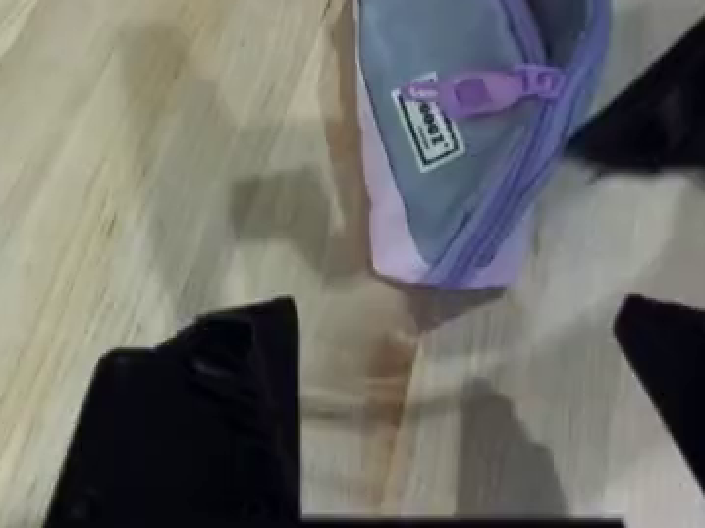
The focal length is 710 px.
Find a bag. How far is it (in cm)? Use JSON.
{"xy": [484, 0], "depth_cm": 28.3}
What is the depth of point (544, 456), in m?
0.304
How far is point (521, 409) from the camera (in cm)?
31.0
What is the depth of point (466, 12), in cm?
28.8
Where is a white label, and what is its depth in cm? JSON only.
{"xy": [434, 140], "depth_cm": 29.5}
